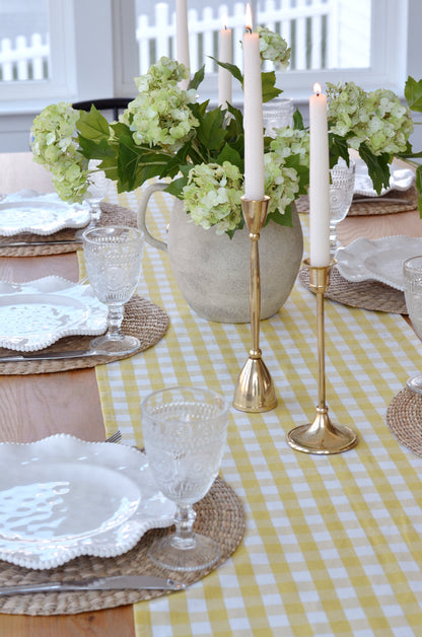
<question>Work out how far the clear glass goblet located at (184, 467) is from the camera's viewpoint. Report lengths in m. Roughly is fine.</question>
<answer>1.45 m, roughly.</answer>
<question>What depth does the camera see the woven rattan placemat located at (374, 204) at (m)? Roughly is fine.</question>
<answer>It's roughly 2.51 m from the lens.</answer>
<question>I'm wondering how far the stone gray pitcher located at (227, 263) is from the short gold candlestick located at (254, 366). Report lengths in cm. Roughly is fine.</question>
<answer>Close to 21 cm.</answer>
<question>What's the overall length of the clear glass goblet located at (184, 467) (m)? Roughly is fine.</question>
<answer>Roughly 0.18 m.</answer>
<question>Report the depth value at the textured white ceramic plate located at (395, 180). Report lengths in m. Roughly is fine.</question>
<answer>It's 2.60 m away.</answer>
